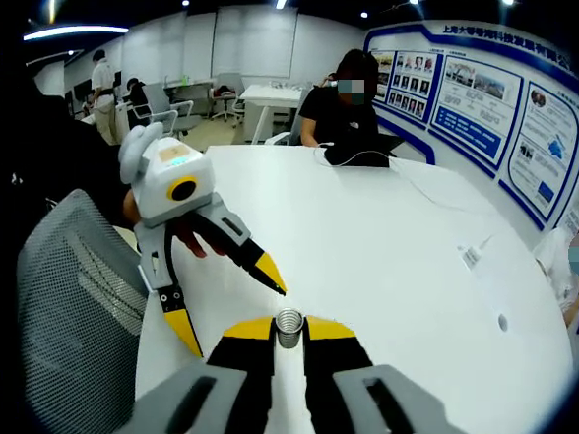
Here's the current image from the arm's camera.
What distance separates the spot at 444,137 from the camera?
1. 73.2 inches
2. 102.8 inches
1
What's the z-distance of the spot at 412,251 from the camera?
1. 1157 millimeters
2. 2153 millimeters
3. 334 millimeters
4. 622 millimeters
3
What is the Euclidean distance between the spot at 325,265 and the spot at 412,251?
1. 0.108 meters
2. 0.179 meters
2
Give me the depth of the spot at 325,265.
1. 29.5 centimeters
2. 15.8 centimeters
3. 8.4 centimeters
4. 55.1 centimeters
1
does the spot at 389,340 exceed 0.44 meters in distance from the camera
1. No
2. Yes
1
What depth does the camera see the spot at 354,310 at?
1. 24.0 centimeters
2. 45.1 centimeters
1
